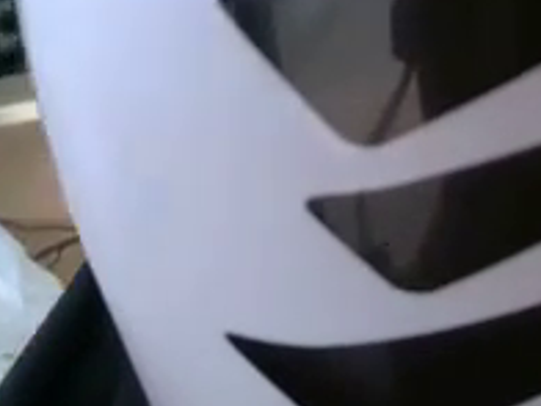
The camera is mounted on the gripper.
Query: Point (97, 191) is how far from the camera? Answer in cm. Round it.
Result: About 7 centimetres.
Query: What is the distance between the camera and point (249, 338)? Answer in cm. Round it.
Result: About 7 centimetres.
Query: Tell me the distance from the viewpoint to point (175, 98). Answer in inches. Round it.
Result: About 2 inches.
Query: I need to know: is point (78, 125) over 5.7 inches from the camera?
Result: No.
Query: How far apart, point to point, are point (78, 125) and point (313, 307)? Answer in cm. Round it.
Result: About 2 centimetres.
